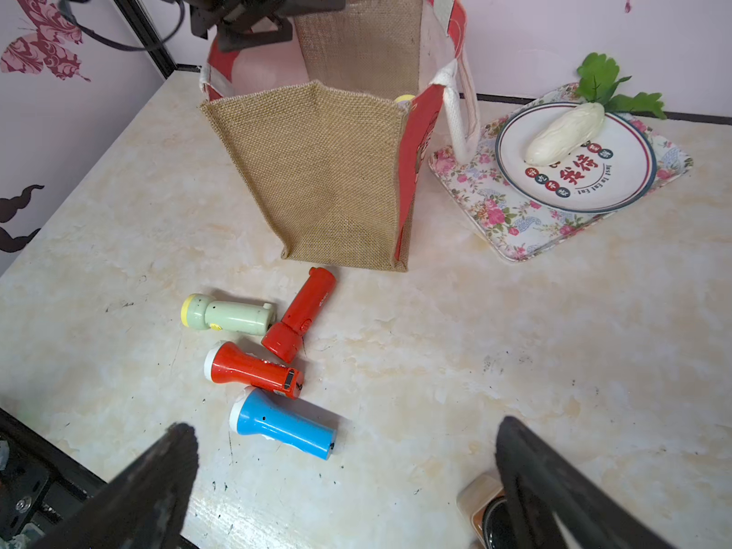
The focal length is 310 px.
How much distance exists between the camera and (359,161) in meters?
0.298

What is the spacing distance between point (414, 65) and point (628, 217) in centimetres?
35.1

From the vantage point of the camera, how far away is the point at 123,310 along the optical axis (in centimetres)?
45.5

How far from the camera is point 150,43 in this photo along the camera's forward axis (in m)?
0.680

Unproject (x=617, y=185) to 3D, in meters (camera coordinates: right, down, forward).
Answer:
(0.347, -0.115, 0.449)

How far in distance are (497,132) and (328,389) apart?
0.464 m

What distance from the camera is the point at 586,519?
0.066 meters

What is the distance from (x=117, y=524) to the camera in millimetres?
63

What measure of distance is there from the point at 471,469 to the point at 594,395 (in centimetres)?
15.5

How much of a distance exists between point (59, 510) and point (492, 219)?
65.4cm

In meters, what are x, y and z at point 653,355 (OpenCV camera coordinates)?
(0.319, 0.084, 0.371)

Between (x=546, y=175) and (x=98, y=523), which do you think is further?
(x=546, y=175)

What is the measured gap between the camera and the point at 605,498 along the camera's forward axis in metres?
0.068

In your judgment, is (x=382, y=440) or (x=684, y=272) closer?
(x=382, y=440)

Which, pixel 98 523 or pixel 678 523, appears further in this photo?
pixel 678 523

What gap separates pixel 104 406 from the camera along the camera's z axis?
39.8 cm

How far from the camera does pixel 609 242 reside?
43.2 cm
